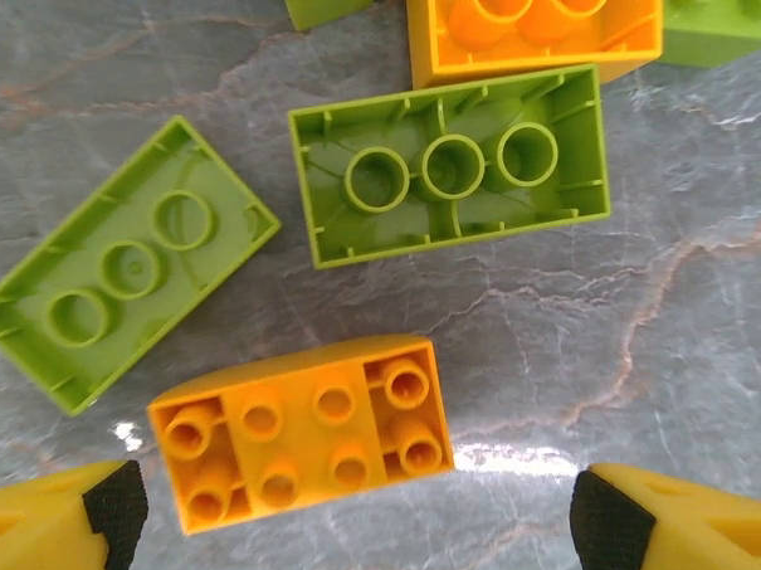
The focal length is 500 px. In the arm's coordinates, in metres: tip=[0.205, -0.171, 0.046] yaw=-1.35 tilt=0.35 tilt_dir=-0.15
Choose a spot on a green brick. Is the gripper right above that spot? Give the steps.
Green brick: pixel (525, 150)
Spot straight below the gripper: (350, 451)
Error right in the picture ~ 0.042 m
Error up in the picture ~ 0.065 m
Picture right, in the arm's axes = (cos(yaw), sin(yaw)) = (cos(-1.35), sin(-1.35)) = (0.219, -0.976)
Picture up, in the arm's axes = (-sin(yaw), cos(yaw)) = (0.976, 0.219)
Move = error right * picture right + error up * picture up = 0.042 * (0.219, -0.976) + 0.065 * (0.976, 0.219) = (0.073, -0.027) m
New position = tip + move = (0.205, -0.171) + (0.073, -0.027) = (0.278, -0.198) m
Distance to move = sqrt(0.073**2 + (-0.027)**2) = 0.078 m
Lined up (within 0.02 m)? 0.078 >= 0.02, so no
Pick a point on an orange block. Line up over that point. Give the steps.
Orange block: pixel (267, 437)
Spot straight below the gripper: (350, 451)
Error right in the picture ~ -0.017 m
Error up in the picture ~ 0.005 m
Picture right, in the arm's axes = (cos(yaw), sin(yaw)) = (cos(-1.35), sin(-1.35)) = (0.219, -0.976)
Picture up, in the arm's axes = (-sin(yaw), cos(yaw)) = (0.976, 0.219)
Move = error right * picture right + error up * picture up = -0.017 * (0.219, -0.976) + 0.005 * (0.976, 0.219) = (0.001, 0.018) m
New position = tip + move = (0.205, -0.171) + (0.001, 0.018) = (0.206, -0.153) m
Distance to move = sqrt(0.001**2 + 0.018**2) = 0.018 m
Lined up to begin with (within 0.02 m)? 0.018 < 0.02, so yes
